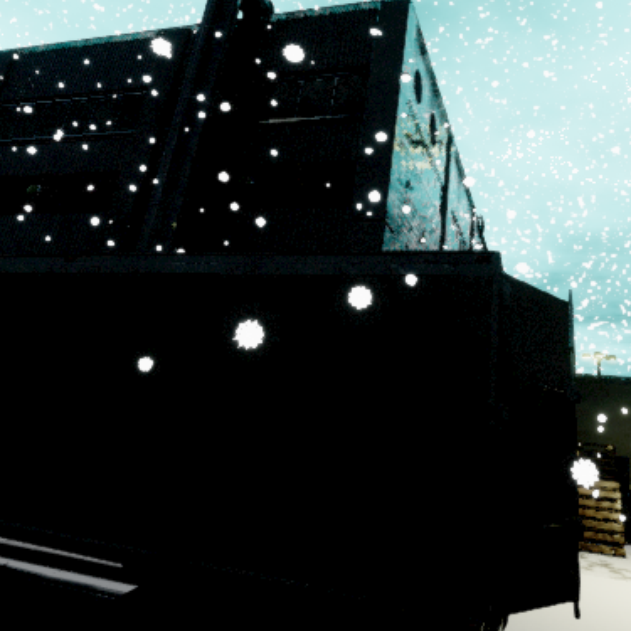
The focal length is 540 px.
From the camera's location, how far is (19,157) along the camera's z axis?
2006 centimetres

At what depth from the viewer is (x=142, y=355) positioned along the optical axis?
5.87m

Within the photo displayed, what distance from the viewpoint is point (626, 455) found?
1734 cm

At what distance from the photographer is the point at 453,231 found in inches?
980

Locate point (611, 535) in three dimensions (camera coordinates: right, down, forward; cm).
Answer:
(807, 575, 1461)

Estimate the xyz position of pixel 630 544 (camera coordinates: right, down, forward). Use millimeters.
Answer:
(9820, 6851, 16708)

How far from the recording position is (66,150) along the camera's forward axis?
1924cm

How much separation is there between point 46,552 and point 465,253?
8.38 m

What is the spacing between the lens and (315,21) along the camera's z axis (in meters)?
16.5

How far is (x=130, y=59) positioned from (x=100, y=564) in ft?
55.0

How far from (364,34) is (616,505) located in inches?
617

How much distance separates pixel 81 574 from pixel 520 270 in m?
7.92

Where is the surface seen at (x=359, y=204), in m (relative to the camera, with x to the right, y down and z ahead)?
(1.23, -3.10, 14.00)

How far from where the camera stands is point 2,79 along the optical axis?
70.3 ft

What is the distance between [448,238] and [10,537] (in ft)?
61.9

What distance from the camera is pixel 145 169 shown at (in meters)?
15.8

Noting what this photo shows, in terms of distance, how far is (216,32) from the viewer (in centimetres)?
1432
